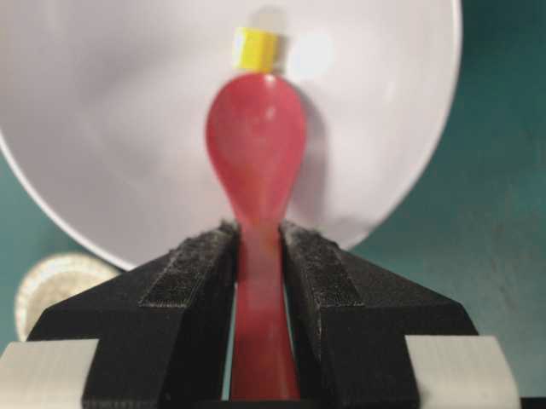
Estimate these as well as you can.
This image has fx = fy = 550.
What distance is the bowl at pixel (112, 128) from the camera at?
It's 21.5 cm away.
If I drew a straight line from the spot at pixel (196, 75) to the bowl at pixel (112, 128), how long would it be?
About 4.1 cm.
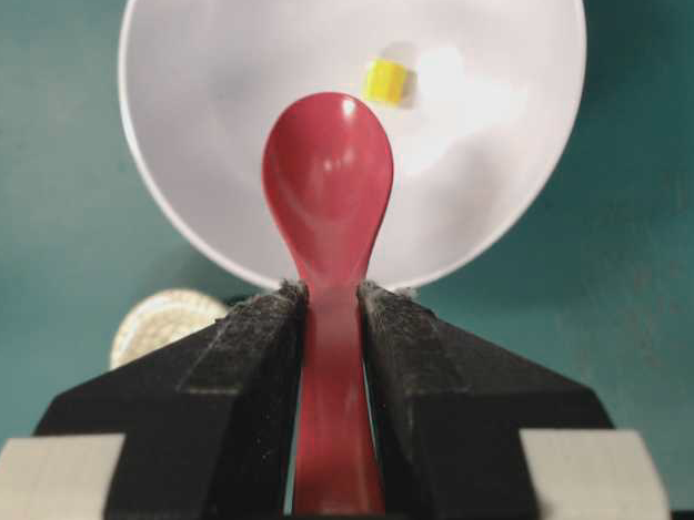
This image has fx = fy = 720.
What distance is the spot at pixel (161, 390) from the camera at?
It's 8.5 cm away.
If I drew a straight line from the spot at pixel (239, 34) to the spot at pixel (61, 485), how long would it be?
About 22.7 cm.
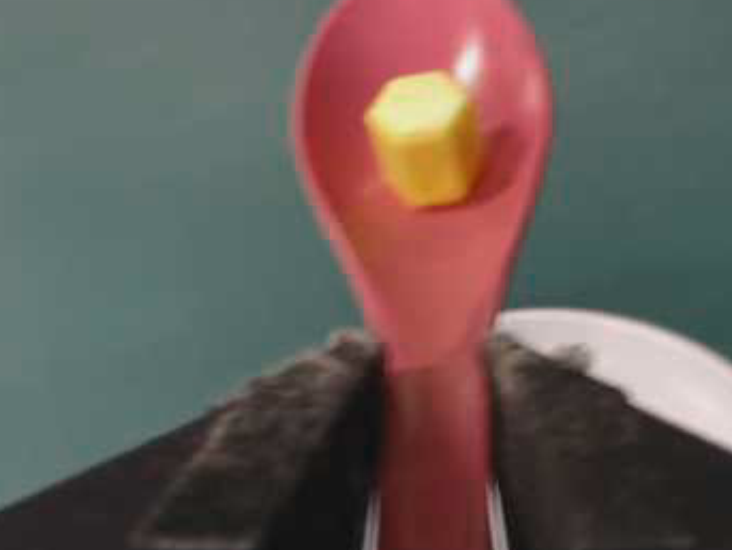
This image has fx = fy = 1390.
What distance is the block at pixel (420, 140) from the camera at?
It's 18.8 cm away.
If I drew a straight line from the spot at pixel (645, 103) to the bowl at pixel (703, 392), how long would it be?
About 15.7 cm.
